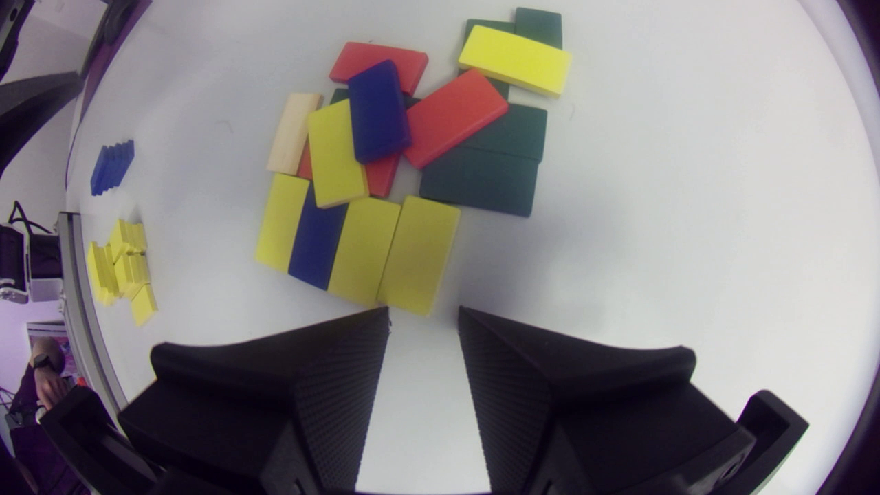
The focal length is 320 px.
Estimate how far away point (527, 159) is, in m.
0.108
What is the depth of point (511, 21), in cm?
11.7
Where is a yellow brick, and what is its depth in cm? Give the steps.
Pixel: (419, 255)
Edges: (403, 308), (433, 201)
Apparent size = sqrt((433 - 403)^2 + (308 - 201)^2) = 111 px
Real size: about 4.1 cm
Depth = focal length * real size / apparent size = 320 * 4.1 / 111 = 11.8 cm
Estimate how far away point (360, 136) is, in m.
0.111
